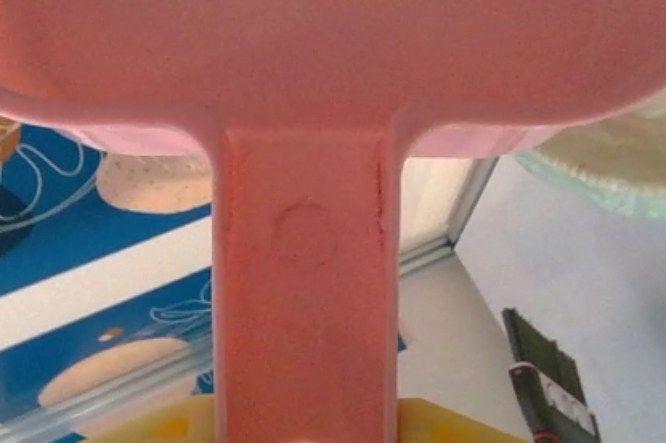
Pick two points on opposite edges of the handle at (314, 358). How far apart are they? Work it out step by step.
Actual size ≈ 2.4 cm
Opposite edges: (215, 358), (395, 358)
Size in pixels = 395 − 215 = 180 px
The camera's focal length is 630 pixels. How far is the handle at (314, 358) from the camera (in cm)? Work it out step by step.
Distance from the camera = focal length × actual size / size in pixels = 630 × 2.4 / 180 = 8.4 cm
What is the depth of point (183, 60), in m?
0.127
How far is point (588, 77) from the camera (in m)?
0.125
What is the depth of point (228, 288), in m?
0.085
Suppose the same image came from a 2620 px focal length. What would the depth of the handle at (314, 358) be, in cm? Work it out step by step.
Distance from the camera = focal length × actual size / size in pixels = 2620 × 2.4 / 180 = 34.9 cm
